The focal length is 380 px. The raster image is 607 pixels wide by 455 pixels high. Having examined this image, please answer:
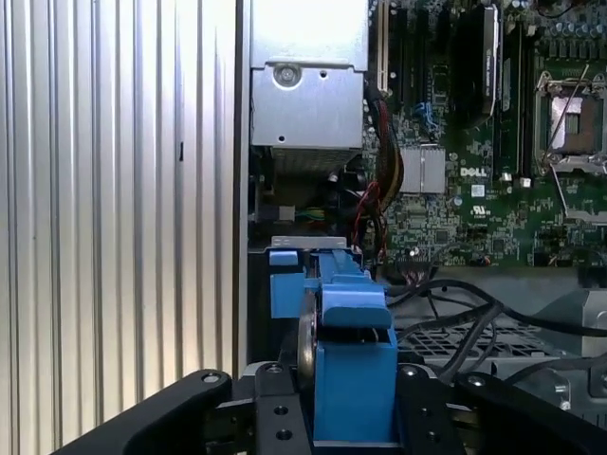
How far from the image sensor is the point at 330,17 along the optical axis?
20.8 centimetres

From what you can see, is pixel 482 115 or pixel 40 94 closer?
pixel 482 115

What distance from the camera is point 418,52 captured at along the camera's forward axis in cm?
35.6

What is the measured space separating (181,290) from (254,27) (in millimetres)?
251

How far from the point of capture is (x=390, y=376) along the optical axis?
0.345 feet

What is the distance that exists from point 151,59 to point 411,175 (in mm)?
274

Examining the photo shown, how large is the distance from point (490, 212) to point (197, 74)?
1.044 feet

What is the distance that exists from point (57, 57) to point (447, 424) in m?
0.43

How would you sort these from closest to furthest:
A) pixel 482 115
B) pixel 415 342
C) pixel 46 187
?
pixel 482 115
pixel 415 342
pixel 46 187

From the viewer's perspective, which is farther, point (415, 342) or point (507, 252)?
point (507, 252)

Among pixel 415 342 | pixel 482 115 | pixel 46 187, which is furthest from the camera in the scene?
pixel 46 187

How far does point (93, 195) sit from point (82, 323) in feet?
0.40

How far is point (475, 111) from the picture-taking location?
307 millimetres

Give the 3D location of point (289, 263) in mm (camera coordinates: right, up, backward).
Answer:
(-7, -17, -215)

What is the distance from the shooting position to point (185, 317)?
0.36 meters

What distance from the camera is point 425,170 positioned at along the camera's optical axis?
0.35m

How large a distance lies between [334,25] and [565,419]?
205 mm

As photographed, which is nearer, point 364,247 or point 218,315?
point 364,247

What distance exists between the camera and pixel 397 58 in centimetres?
35.3

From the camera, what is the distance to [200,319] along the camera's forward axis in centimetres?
36.6

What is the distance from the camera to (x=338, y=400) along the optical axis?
0.10 m

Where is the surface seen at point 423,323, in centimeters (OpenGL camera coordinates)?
(11.7, -8.9, -36.4)

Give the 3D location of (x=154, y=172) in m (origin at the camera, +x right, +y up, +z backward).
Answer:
(-0.144, 0.059, -0.363)
